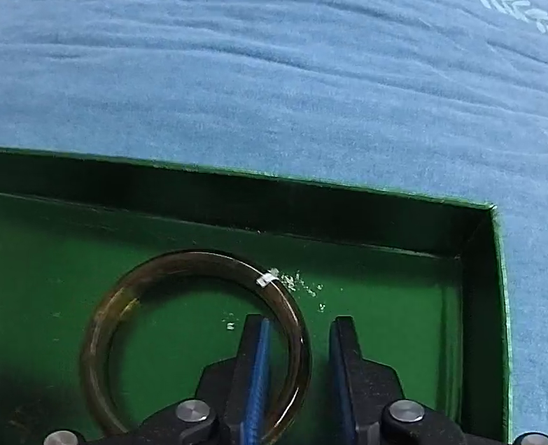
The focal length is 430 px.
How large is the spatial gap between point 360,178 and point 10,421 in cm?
17.3

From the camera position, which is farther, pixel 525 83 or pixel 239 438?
pixel 525 83

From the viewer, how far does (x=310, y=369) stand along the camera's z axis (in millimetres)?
132

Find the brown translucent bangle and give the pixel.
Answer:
(193, 347)

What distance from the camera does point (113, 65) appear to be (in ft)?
0.772

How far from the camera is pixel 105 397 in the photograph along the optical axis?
127mm

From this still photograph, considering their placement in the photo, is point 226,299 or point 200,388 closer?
point 200,388

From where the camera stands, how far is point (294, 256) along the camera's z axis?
15.8 centimetres

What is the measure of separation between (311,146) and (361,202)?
0.063 m

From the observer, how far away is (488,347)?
0.114 meters

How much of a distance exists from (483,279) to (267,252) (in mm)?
77

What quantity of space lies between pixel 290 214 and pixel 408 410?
89 millimetres

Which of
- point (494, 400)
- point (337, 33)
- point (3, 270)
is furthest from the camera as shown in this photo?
point (337, 33)

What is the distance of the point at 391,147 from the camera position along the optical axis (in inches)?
7.70

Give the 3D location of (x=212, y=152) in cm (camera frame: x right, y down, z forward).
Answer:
(-2.8, -3.1, 19.3)

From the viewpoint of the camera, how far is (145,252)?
161mm

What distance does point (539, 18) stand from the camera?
0.922ft

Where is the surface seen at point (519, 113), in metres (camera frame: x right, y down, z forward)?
(0.139, -0.062, 0.211)
